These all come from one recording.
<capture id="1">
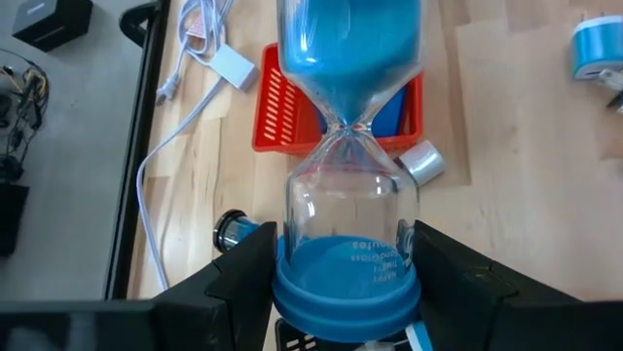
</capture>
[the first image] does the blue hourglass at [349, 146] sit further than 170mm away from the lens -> No.
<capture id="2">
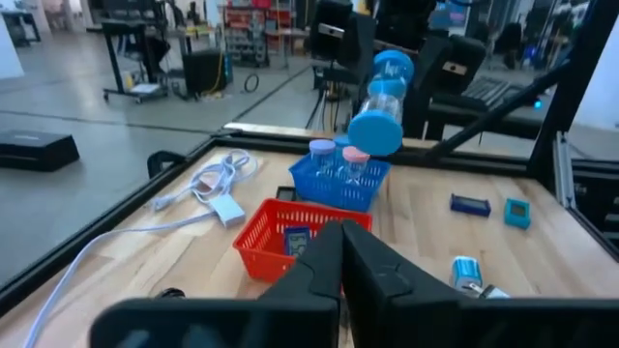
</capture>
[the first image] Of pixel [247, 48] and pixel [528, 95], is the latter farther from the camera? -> No.
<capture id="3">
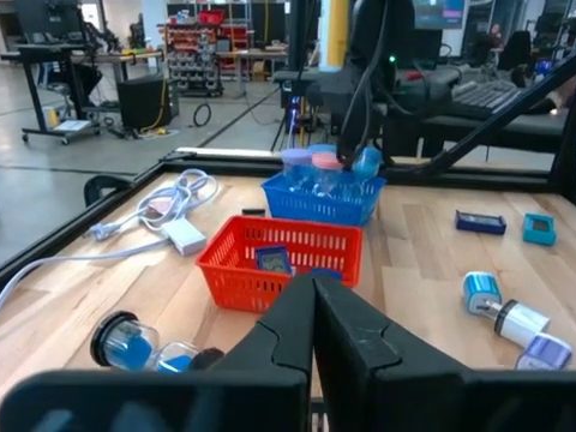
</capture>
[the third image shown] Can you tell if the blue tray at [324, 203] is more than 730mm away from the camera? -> No.
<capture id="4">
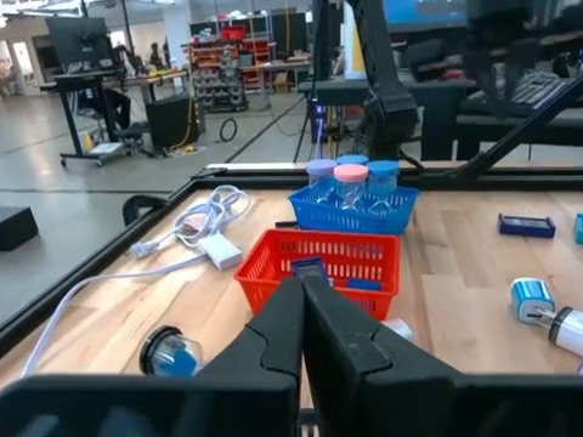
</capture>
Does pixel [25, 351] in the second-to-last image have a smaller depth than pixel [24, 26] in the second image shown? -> Yes.
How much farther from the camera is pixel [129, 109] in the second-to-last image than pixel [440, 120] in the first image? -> 3823mm.
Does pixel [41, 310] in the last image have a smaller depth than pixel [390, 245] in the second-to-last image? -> Yes.
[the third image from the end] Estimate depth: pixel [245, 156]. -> 641mm.
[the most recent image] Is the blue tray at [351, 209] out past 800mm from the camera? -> No.
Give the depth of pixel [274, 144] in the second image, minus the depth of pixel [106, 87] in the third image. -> -4015mm.
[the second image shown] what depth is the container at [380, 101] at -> 245mm.
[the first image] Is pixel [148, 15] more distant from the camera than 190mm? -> Yes.
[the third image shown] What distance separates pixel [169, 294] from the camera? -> 413mm.
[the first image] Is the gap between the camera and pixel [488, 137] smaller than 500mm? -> Yes.
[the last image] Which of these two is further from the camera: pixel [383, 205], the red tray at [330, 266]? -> Pixel [383, 205].
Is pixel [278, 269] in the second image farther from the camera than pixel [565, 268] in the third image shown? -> No.
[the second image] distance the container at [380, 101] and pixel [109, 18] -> 4337mm.
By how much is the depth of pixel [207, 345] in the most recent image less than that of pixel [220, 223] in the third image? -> 195mm.
